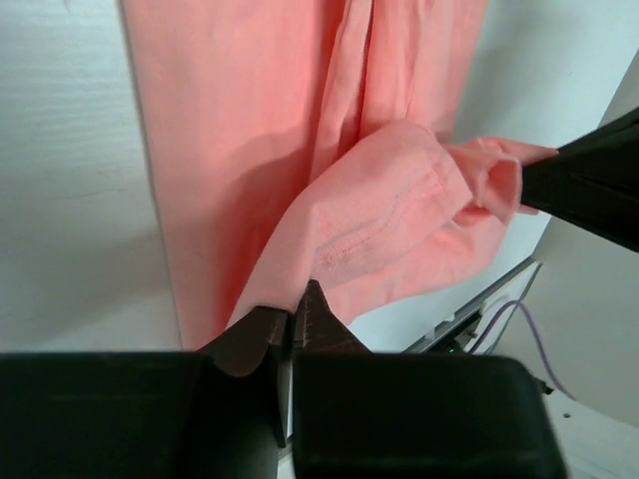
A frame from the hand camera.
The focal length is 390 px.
Estimate how far from the lens the surface at column 86, row 301 is. Measure in cm. 15.7
Guess how far the surface at column 510, row 306 is from the lens. Measure in cm. 71.8
In this picture, how far from the camera is the surface at column 341, row 303 in cm? 17.8
Let me check the distance from the surface at column 55, row 47 to the surface at column 487, row 323. Measure in cm. 68.3
How far off is the surface at column 309, row 150 from whoever took this picture in cm? 19.3
distance the surface at column 510, row 306 and the surface at column 309, row 150
Measure in cm. 66.2
Range to the surface at column 487, row 323 in cm? 65.3
What's the depth of the surface at column 55, row 47 in this frame in cm? 10.9
